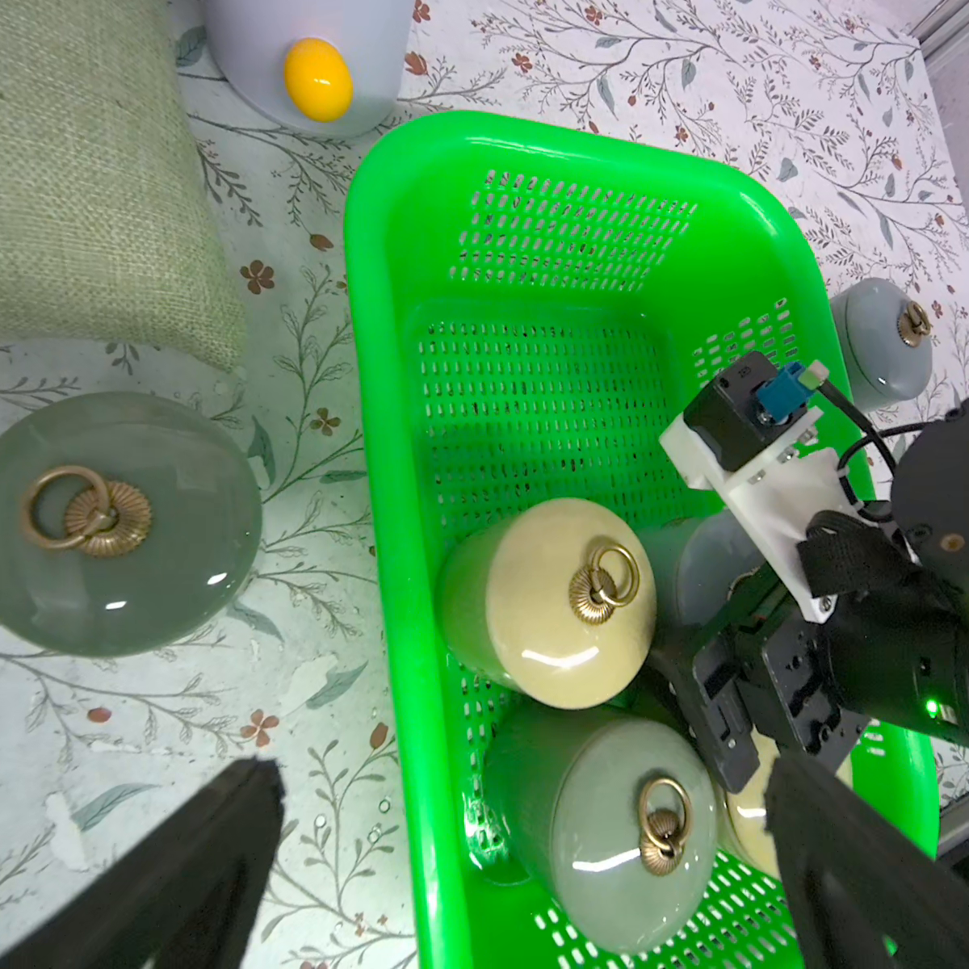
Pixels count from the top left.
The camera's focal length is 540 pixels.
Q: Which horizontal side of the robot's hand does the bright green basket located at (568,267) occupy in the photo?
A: Right.
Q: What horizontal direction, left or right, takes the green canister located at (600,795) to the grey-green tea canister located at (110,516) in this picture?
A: Left.
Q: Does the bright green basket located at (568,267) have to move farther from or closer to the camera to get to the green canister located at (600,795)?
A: Closer.
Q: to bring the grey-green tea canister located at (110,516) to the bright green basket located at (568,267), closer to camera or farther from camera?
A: Farther.
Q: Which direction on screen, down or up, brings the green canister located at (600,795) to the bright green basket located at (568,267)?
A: Up.
